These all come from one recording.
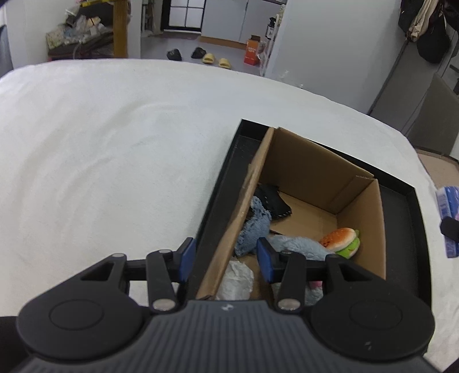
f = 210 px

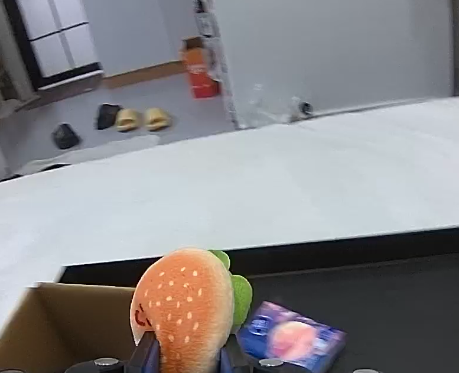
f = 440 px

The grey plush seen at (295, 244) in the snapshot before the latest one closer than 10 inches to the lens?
Yep.
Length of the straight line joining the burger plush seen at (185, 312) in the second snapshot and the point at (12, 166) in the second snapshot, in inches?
The distance separating the burger plush seen at (185, 312) in the second snapshot and the point at (12, 166) in the second snapshot is roughly 87.3 inches.
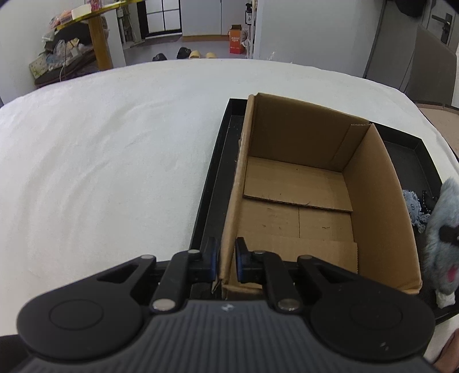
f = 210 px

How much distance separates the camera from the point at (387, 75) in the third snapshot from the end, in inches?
In camera coordinates, the point at (387, 75) in the third snapshot from the end has a depth of 45.0 inches.
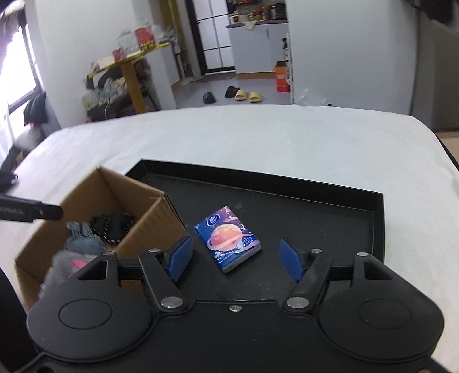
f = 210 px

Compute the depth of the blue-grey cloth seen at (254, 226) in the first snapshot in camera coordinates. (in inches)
The estimated depth of the blue-grey cloth seen at (254, 226) in the first snapshot from the camera is 8.1 inches.
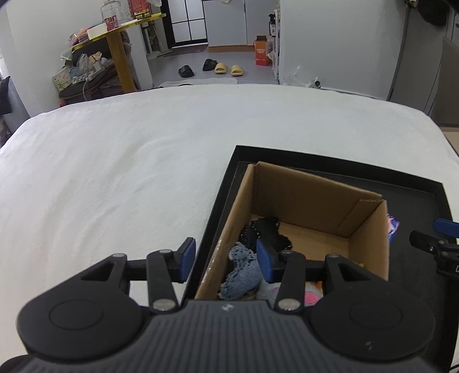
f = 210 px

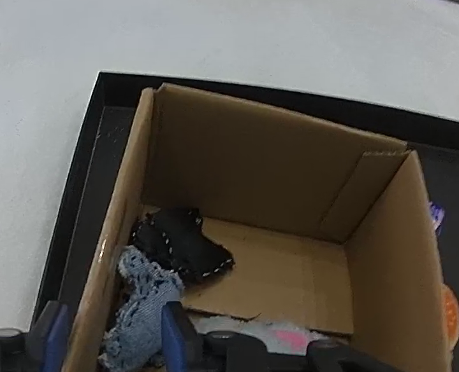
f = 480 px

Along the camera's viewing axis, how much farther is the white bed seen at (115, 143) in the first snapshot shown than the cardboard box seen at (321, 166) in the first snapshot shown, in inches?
Seen from the camera, the white bed seen at (115, 143) in the first snapshot shown lies further off than the cardboard box seen at (321, 166) in the first snapshot shown by about 3.1 inches.
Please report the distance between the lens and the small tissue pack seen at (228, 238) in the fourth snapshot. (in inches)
The camera sees the small tissue pack seen at (228, 238) in the fourth snapshot at a depth of 9.2 inches.
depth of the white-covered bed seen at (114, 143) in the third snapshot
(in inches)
The white-covered bed seen at (114, 143) in the third snapshot has a depth from the camera of 12.9 inches.
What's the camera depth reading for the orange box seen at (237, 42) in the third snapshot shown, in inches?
The camera sees the orange box seen at (237, 42) in the third snapshot shown at a depth of 67.5 inches.
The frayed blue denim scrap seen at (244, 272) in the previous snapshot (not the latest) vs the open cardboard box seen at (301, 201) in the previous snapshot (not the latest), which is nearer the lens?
Of the frayed blue denim scrap seen at (244, 272) in the previous snapshot (not the latest) and the open cardboard box seen at (301, 201) in the previous snapshot (not the latest), the one in front from the camera's view is the frayed blue denim scrap.
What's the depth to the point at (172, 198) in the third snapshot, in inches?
The camera is separated from the point at (172, 198) in the third snapshot by 10.3 inches.
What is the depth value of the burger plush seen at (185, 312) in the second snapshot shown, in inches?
The distance from the camera to the burger plush seen at (185, 312) in the second snapshot shown is 4.7 inches.
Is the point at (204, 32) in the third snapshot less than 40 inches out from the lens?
Nope.
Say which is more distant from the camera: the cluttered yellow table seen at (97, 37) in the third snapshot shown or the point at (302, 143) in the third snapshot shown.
From the camera's viewpoint, the farther of the cluttered yellow table seen at (97, 37) in the third snapshot shown and the point at (302, 143) in the third snapshot shown is the cluttered yellow table seen at (97, 37) in the third snapshot shown.
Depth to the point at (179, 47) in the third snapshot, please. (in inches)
The point at (179, 47) in the third snapshot sits 79.4 inches from the camera.
